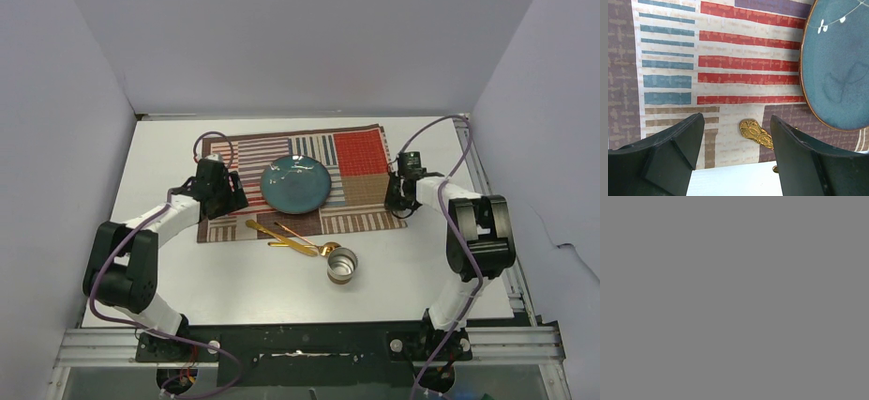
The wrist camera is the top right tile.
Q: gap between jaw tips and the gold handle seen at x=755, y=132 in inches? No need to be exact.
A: Around 3 inches to the gold handle seen at x=755, y=132.
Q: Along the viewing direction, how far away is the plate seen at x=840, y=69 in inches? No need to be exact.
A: That's 8 inches.
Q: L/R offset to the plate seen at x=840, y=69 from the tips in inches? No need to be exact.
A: It's 5 inches right.
